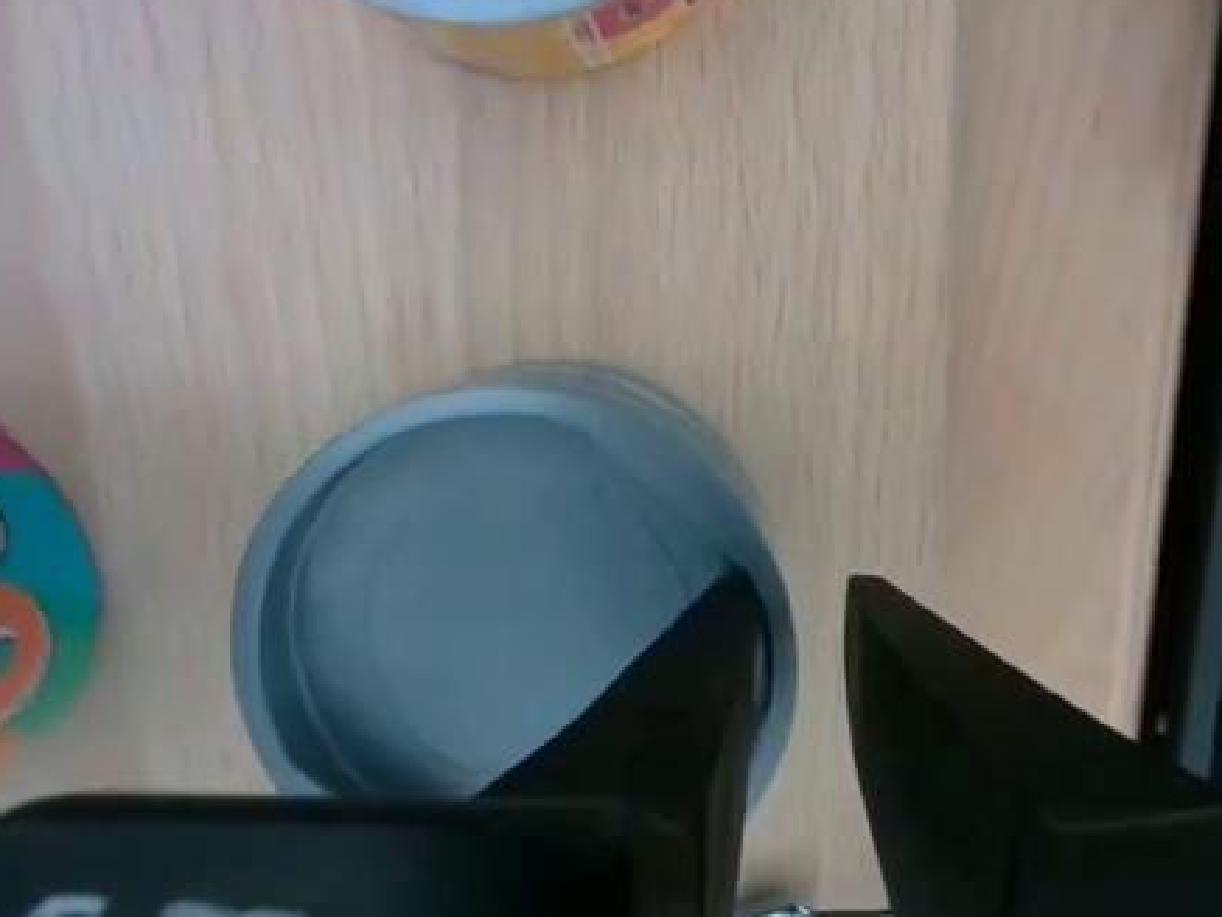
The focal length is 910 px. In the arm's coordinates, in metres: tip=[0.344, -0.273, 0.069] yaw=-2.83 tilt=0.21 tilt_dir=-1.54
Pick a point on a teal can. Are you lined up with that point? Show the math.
Teal can: at (508, 612)
Spot straight below the gripper: (765, 554)
Gap right in the image ≈ -0.037 m
Gap up in the image ≈ -0.005 m
Image right, in the arm's axes = (cos(yaw), sin(yaw)) = (cos(-2.83), sin(-2.83)) = (-0.952, -0.307)
Image up, in the arm's axes = (-sin(yaw), cos(yaw)) = (0.307, -0.952)
Move = gap right × image right + gap up × image up = -0.037 × (-0.952, -0.307) + (-0.005) × (0.307, -0.952) = (0.034, 0.016) m
Goal = tip + move = (0.344, -0.273) + (0.034, 0.016) = (0.378, -0.257) m
Distance to move = √(0.034² + 0.016²) = 0.038 m
Lined up (within 0.02 m)? 0.038 ≥ 0.02, so no
